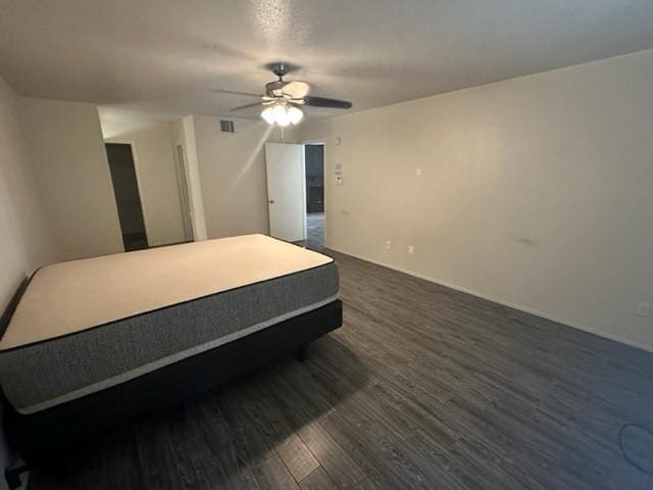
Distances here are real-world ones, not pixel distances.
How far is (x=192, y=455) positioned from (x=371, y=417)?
107cm

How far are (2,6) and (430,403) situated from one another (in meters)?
3.37

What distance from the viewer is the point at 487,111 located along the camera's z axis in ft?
10.2

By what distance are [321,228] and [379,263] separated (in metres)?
2.93

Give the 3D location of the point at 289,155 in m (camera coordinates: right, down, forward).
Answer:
(-0.75, -1.80, 5.66)

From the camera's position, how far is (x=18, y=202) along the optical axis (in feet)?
8.34

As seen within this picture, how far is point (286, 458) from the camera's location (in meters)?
1.55

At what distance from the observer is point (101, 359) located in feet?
4.55

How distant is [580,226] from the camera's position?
2654 mm

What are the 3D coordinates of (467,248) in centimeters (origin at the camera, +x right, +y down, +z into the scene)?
(177, 4, 353)

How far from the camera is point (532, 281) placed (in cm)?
303

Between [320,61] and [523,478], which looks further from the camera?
[320,61]

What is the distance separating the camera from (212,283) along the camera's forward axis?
74.9 inches

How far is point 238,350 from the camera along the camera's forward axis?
1.83 m

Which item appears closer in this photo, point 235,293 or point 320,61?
point 235,293

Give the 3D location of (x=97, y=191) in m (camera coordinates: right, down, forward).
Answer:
(-3.16, -0.74, 3.87)

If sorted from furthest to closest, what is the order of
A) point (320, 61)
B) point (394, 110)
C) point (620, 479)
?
1. point (394, 110)
2. point (320, 61)
3. point (620, 479)

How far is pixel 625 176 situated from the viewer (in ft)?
7.81

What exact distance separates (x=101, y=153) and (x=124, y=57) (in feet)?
7.17

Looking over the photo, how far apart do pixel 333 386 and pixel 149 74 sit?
3163mm

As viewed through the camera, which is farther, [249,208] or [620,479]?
[249,208]

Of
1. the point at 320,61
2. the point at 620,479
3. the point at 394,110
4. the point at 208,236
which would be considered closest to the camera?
the point at 620,479

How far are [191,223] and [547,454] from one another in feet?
20.5
